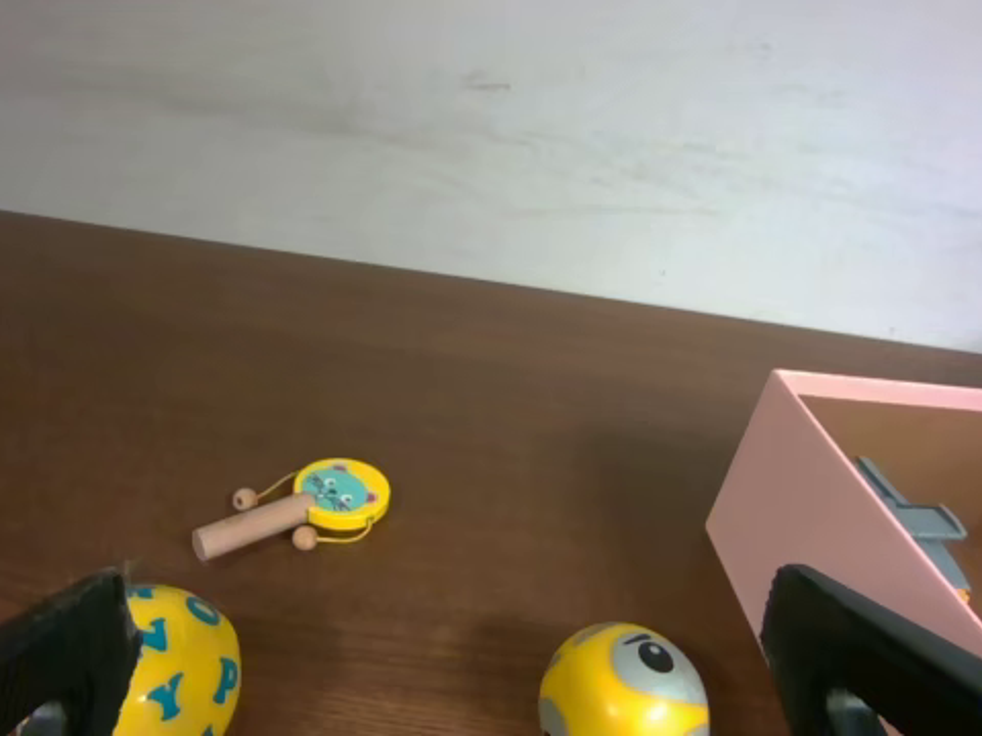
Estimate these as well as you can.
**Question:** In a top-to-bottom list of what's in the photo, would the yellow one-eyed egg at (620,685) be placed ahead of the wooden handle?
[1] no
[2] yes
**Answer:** 1

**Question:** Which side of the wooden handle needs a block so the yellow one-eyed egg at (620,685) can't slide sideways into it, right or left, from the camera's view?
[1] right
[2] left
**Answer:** 1

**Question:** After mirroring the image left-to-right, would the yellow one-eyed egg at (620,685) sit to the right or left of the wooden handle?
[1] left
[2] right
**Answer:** 1

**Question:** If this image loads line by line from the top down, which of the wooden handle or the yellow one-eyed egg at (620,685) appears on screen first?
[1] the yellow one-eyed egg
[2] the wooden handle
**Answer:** 2

